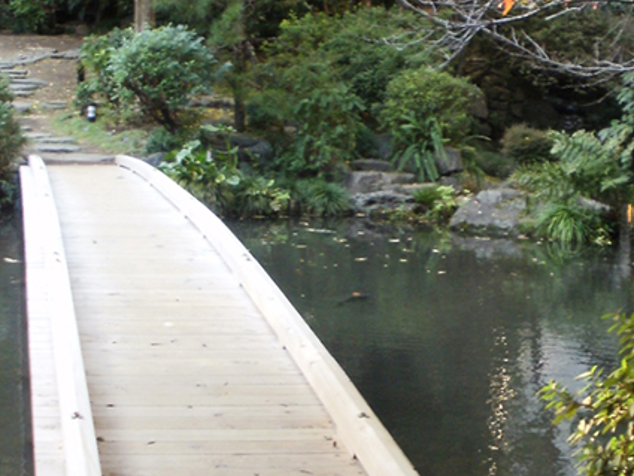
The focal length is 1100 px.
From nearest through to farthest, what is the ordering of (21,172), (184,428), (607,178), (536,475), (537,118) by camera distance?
(184,428) → (536,475) → (21,172) → (607,178) → (537,118)

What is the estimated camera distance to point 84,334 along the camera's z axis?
6.23 meters

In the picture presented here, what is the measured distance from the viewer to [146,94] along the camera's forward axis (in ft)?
46.3

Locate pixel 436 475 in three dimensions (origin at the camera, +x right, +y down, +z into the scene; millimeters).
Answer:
(663, 1323, 6032)

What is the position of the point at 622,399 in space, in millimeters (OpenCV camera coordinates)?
(947, 498, 3315)

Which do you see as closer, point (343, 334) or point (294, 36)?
point (343, 334)

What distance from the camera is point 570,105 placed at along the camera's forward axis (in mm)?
18650

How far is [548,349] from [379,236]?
15.8ft

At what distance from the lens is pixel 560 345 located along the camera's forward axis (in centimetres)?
844

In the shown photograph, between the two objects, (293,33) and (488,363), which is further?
(293,33)

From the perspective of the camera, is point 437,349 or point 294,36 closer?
point 437,349

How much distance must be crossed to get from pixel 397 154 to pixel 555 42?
3052mm

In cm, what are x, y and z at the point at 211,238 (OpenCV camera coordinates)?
(-78, 0, 834)

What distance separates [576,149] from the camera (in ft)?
45.6

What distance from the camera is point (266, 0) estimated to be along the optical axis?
16.0 meters

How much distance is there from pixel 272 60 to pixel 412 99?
2.02 metres

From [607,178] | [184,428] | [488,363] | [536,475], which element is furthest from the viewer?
[607,178]

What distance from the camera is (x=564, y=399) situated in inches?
130

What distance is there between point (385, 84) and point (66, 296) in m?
9.80

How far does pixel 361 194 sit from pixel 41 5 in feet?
32.6

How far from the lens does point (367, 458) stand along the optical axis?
452cm

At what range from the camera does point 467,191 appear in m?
14.6

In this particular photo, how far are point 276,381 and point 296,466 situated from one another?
105 cm
